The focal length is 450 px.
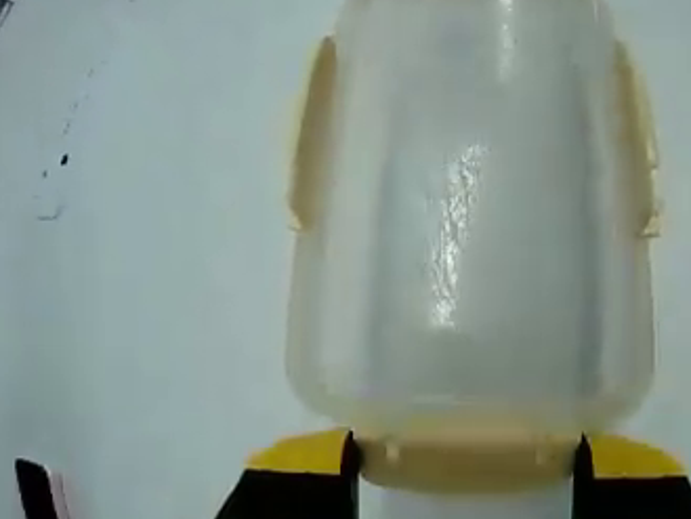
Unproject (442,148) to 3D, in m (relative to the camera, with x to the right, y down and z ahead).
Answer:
(0.032, -0.037, 0.143)

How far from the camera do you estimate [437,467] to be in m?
0.111

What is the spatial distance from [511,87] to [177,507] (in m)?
0.303

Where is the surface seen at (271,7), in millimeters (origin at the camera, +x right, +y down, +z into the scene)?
(-71, -198, 318)

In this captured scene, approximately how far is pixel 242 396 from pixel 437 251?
6.42 inches

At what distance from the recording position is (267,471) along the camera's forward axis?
8.9 cm

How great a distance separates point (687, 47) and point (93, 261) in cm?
45.7

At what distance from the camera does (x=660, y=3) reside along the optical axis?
20.9cm

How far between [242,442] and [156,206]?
6.66 inches

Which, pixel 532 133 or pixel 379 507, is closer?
pixel 532 133

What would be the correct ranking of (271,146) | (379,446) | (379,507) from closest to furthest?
(379,446), (379,507), (271,146)

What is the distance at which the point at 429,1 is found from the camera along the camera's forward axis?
160 mm

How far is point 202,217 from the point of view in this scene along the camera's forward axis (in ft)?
0.927

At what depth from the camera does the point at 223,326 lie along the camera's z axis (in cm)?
25.8

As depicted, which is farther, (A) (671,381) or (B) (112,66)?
(B) (112,66)

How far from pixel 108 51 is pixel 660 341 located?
543 mm

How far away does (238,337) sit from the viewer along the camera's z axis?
0.831 ft

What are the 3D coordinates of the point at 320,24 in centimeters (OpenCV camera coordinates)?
(-2.7, -16.8, 29.3)

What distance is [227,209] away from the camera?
277 mm

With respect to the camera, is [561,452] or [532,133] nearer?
[561,452]

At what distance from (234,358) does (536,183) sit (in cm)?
19.3

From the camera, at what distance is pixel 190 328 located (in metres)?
0.267

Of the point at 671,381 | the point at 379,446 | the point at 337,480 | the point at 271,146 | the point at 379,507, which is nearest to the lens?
the point at 337,480
